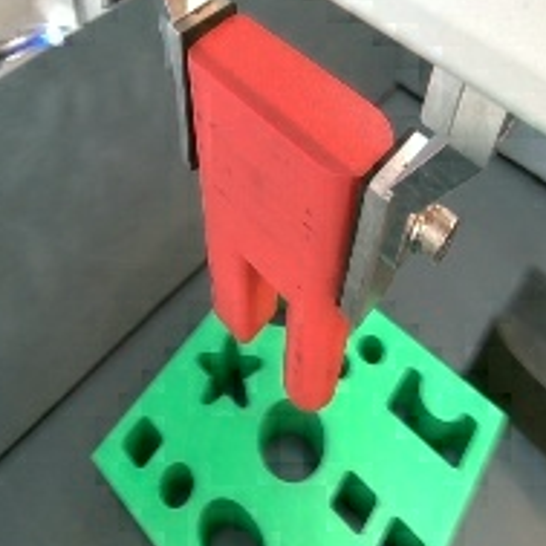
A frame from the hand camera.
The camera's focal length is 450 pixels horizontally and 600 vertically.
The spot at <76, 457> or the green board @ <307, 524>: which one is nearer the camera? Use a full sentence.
Of the green board @ <307, 524> and the spot at <76, 457>, the one nearer the lens is the green board @ <307, 524>.
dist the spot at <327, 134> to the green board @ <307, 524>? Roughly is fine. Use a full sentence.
In the real scene, the spot at <327, 134> and the green board @ <307, 524> are separated by 10 inches, point to point.
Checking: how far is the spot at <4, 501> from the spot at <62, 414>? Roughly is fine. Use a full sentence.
The vector from the spot at <4, 501> to the spot at <62, 414> has a length of 3 inches.
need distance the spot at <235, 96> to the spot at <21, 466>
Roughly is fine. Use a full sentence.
distance from the spot at <235, 96> to the spot at <21, 466> is roughly 15 inches
